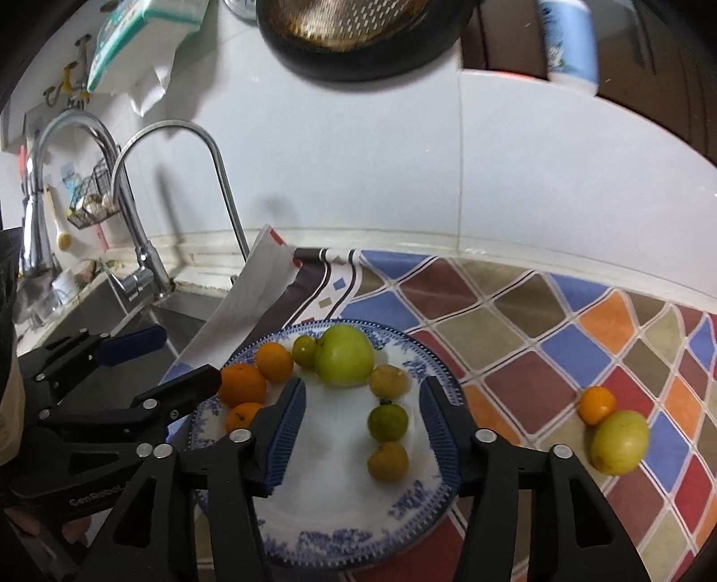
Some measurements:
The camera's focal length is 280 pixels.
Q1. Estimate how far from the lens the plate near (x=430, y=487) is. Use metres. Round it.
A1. 0.14 m

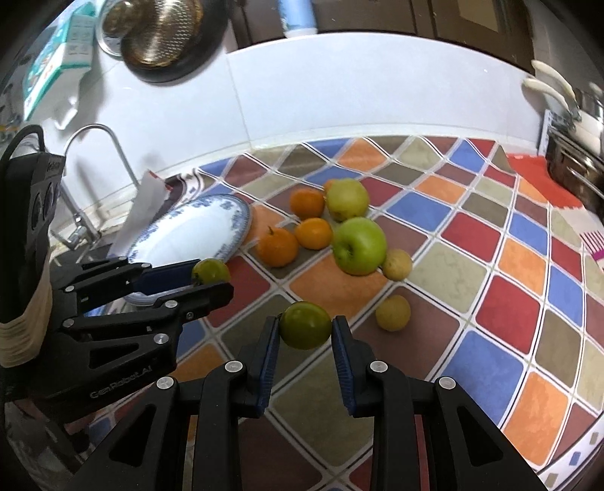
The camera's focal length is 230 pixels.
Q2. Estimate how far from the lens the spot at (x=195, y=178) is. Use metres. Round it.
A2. 0.42 m

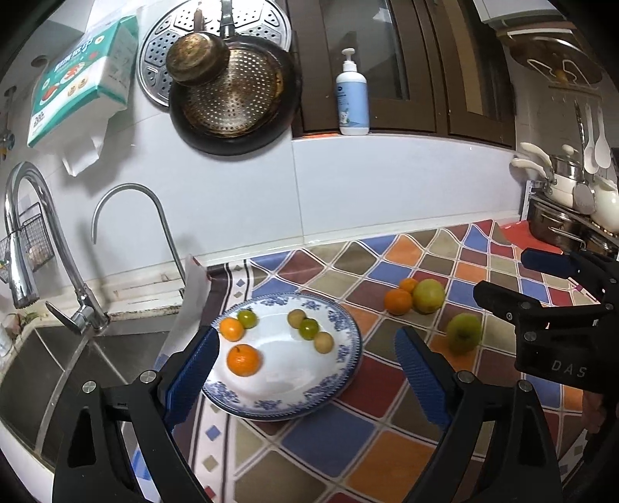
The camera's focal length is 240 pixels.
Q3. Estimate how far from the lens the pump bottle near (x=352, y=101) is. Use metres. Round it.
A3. 0.36 m

